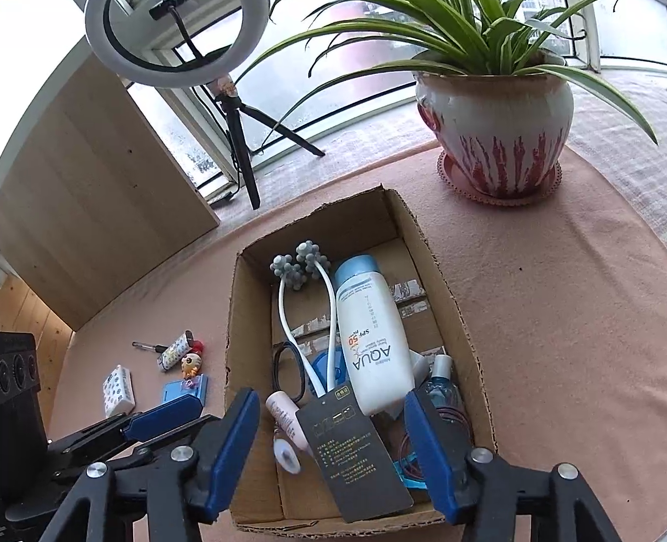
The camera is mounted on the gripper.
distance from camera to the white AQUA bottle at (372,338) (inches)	7.8
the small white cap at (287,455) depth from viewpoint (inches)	7.9
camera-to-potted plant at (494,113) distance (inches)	7.7
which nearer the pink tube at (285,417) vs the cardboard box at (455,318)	cardboard box
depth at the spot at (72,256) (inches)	18.8
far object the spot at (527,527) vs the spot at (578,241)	spot at (578,241)
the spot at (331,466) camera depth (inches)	6.9
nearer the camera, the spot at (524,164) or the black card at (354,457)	black card at (354,457)
